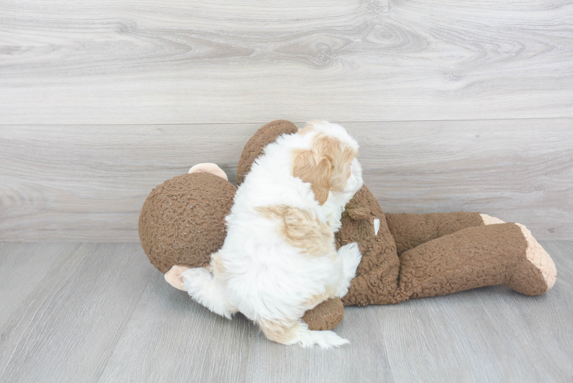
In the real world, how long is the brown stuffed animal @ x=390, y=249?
I make the brown stuffed animal @ x=390, y=249 about 560 mm.
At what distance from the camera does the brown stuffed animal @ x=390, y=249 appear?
Approximately 745 mm.
